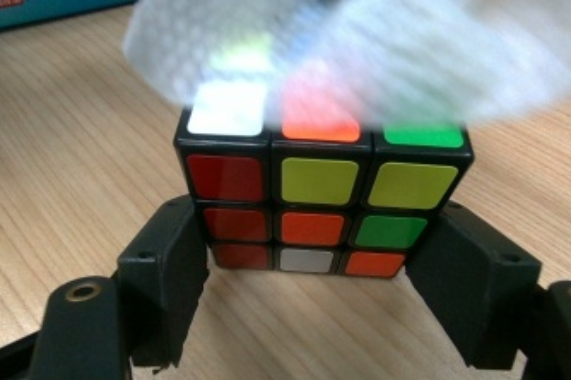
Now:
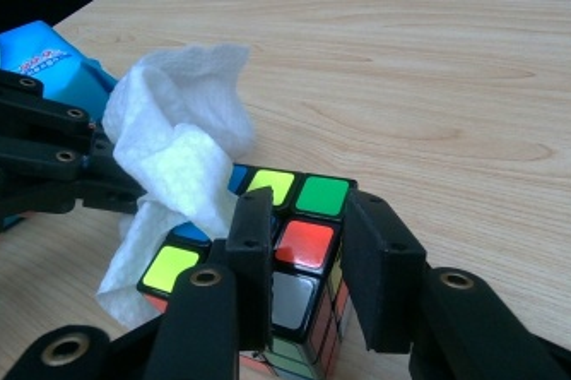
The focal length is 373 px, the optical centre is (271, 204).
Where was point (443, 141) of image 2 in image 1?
[570, 101]
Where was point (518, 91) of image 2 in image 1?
out of view
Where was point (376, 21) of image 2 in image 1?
out of view
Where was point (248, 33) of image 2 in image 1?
out of view
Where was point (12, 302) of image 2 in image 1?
out of view
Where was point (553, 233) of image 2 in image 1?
out of view
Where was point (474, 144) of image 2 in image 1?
out of view
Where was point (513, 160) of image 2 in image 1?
out of view
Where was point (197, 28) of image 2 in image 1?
out of view
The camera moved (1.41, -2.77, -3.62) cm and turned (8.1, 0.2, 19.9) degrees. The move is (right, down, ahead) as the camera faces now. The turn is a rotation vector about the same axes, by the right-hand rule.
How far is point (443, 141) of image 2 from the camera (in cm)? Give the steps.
Match in image 1: (570, 101)
Lens distortion: small
Without the rotation = (570, 101) rotated by (-8.1, -0.2, -19.9) degrees = (513, 65)
Parallax in y = 65 - 141 = -76 px
Pixels from centre = 65 - 204 = -139 px
Depth = (focal length × move down - pixels from centre × move ahead) / parallax = (373 × (-2.77) - (-139) × (-3.62)) / (-76) = (-1033.21 - 503.18) / (-76) = -1536.39 / (-76) = 20.2 cm
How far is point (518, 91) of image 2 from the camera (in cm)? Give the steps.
Match in image 1: out of view, so can't triangulate
Depth by eye ≈ 21.0 cm
